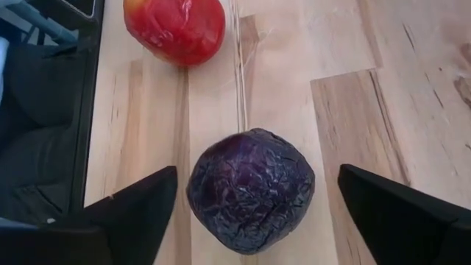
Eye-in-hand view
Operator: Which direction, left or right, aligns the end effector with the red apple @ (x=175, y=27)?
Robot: That's left.
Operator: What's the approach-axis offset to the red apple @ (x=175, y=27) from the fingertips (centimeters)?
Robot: Approximately 5.7 cm.
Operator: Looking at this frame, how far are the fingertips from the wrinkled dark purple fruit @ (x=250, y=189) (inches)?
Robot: About 0.6 in from the wrinkled dark purple fruit @ (x=250, y=189).
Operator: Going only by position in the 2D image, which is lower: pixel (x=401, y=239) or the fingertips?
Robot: Pixel (x=401, y=239) is lower in the 2D image.
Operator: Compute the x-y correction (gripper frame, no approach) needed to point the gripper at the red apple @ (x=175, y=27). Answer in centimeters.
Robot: The alignment correction needed for the red apple @ (x=175, y=27) in the gripper's own frame is 4.9 cm left and 6.5 cm up.
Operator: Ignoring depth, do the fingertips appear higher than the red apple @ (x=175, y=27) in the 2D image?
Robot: No.
